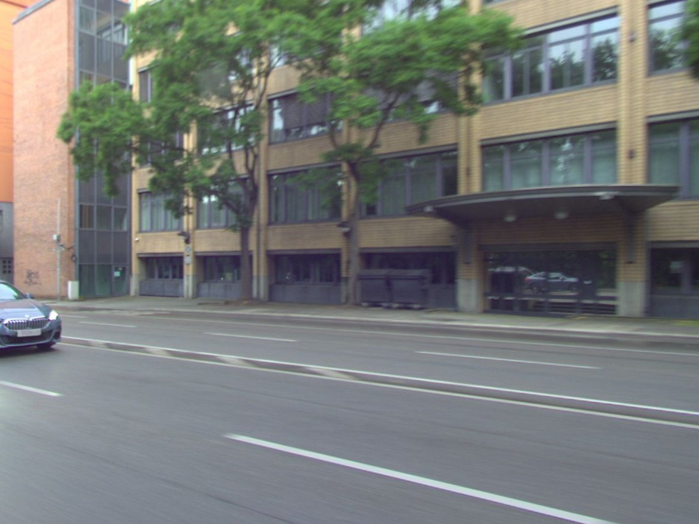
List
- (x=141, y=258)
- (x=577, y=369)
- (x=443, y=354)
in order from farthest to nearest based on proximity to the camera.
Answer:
(x=141, y=258), (x=443, y=354), (x=577, y=369)

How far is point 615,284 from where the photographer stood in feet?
77.2

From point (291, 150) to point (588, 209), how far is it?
14641 mm

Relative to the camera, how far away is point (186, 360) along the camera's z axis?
9.91 metres

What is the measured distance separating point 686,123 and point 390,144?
438 inches

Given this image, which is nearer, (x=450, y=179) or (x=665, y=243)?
(x=665, y=243)

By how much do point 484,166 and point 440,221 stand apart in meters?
2.80

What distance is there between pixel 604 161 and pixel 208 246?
21011mm

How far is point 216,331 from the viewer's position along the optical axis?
51.6ft

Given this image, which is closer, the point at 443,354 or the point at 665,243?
the point at 443,354

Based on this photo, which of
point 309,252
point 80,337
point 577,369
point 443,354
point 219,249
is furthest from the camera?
point 219,249

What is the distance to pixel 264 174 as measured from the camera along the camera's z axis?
32347mm

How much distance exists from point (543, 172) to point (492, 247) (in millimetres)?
3392

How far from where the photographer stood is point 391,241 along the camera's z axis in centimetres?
2807

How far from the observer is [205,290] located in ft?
116

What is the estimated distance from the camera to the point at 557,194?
815 inches

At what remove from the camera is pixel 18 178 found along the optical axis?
39041 mm

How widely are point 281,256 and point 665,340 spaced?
20903 mm

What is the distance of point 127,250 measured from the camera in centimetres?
3875

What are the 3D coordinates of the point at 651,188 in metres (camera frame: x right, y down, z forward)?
(9.11, -2.16, 19.96)

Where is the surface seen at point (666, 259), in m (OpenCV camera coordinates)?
(13.48, -0.10, 28.25)

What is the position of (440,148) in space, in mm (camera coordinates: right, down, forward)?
(3803, -4782, 26867)

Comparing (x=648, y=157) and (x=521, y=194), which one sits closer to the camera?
(x=521, y=194)
